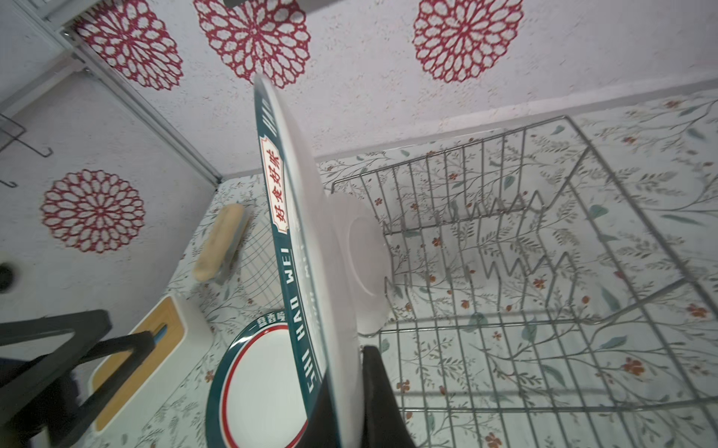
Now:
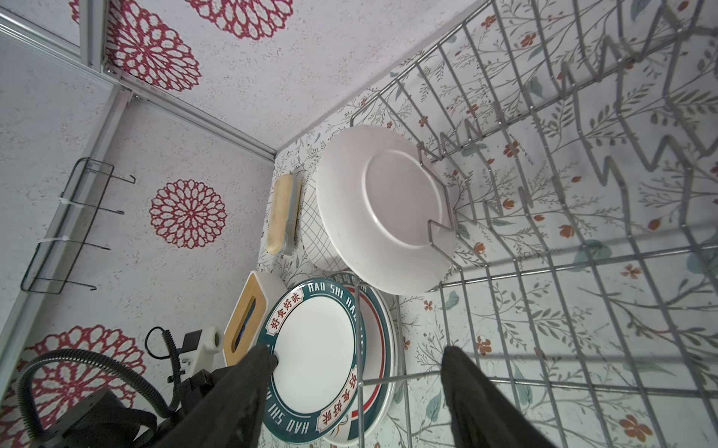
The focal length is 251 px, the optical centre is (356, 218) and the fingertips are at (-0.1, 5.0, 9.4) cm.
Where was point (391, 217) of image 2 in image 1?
[361, 268]
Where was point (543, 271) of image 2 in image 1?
[450, 329]
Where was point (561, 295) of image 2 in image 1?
[461, 347]
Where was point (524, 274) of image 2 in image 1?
[439, 329]
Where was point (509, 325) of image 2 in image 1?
[424, 369]
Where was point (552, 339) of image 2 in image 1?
[451, 380]
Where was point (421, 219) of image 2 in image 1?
[378, 275]
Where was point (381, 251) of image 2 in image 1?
[352, 292]
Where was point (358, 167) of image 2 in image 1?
[344, 223]
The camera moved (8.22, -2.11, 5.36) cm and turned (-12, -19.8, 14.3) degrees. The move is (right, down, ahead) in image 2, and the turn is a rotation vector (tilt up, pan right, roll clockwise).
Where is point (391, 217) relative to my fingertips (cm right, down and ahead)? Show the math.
Match in image 1: (361, 268)
Lens distortion: small
With the camera's turn undone = (361, 268) rotated by (12, 19.8, -14.3) degrees = (457, 202)
Shift in x = 457 − 391 = 66 px
Pixels from centre = 457 − 356 = 101 px
Depth = (focal length × move right − pixels from centre × move ahead) / shift = (251 × 8.22 − 101 × 5.36) / 66 = (2063.22 − 541.36) / 66 = 1521.86 / 66 = 23.1 cm
Right of the camera = (x − centre x) × depth / focal length = (391 − 356) × 23.1 / 251 = 3.2 cm
Down from the camera = (y − centre y) × depth / focal length = (217 − 218) × 23.1 / 251 = -0.1 cm
From the fingertips = (right, down, depth) − fingertips = (3.2, -0.1, 23.1) − (-0.1, 5.0, 9.4) = (3.3, -5.1, 13.7) cm
Would closing now pinch that exact spot? no
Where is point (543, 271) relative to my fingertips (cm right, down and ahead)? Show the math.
Match in image 1: (450, 329)
Lens distortion: small
With the camera's turn undone = (450, 329) rotated by (12, 19.8, -14.3) degrees = (582, 247)
Shift in x = 582 − 543 = 39 px
Pixels from centre = 582 − 356 = 226 px
Depth = (focal length × move right − pixels from centre × move ahead) / shift = (251 × 8.22 − 226 × 5.36) / 39 = (2063.22 − 1211.36) / 39 = 851.86 / 39 = 21.8 cm
Right of the camera ≈ 16.3 cm
Down from the camera ≈ 4.4 cm
From the fingertips = (right, down, depth) − fingertips = (16.3, 4.4, 21.8) − (-0.1, 5.0, 9.4) = (16.4, -0.6, 12.4) cm
Would closing now pinch that exact spot? no
